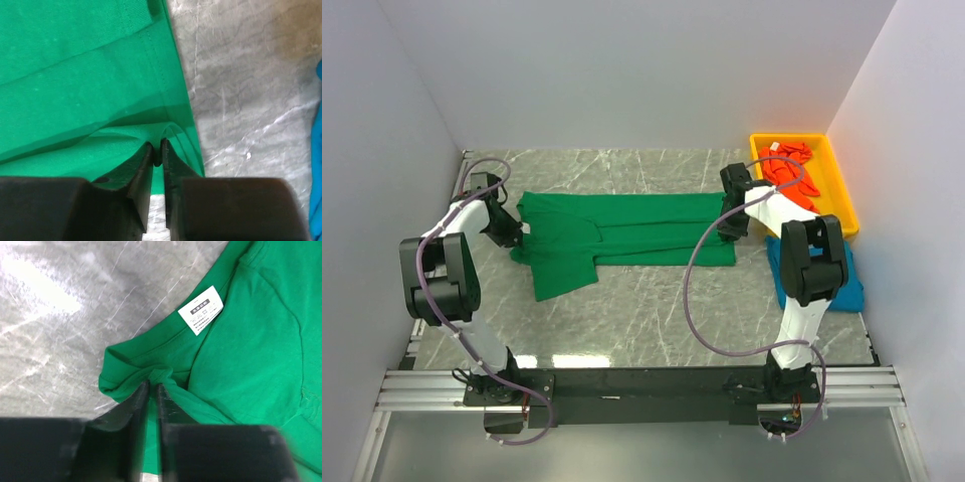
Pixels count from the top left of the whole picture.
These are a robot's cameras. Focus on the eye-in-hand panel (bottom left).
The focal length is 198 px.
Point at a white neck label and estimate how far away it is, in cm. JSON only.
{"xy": [202, 316], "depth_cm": 15.3}
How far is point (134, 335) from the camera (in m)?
0.161
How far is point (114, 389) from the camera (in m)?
0.175
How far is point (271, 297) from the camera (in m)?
0.162
